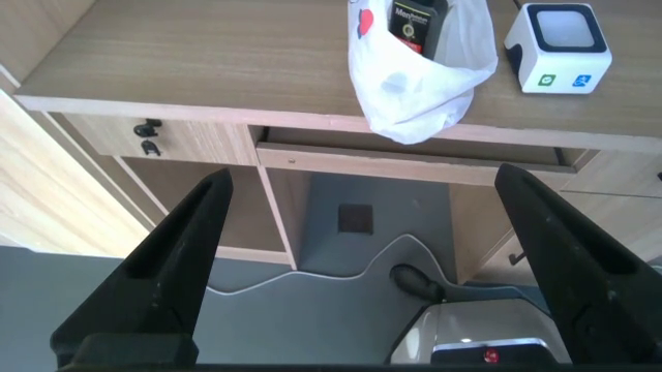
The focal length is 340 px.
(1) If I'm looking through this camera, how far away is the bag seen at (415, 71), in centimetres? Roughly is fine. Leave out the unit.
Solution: 33
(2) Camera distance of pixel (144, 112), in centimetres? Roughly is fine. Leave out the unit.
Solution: 44
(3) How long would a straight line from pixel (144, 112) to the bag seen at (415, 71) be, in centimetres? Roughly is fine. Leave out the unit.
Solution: 35
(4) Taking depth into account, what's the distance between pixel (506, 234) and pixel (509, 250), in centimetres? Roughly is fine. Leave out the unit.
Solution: 7
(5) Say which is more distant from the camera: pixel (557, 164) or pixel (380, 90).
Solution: pixel (557, 164)
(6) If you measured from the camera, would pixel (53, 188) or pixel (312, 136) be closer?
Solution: pixel (312, 136)
